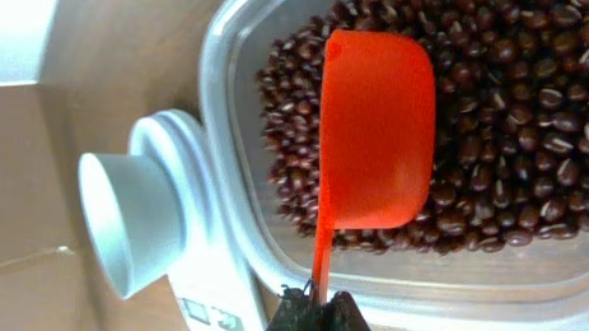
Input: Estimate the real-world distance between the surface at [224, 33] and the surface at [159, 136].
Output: About 196 mm apart.
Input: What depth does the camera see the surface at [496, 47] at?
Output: Maybe 108 mm.
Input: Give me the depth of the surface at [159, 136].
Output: Roughly 338 mm from the viewpoint.
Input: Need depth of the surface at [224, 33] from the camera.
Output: 161 mm, roughly.
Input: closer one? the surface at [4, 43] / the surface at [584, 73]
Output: Going with the surface at [584, 73].
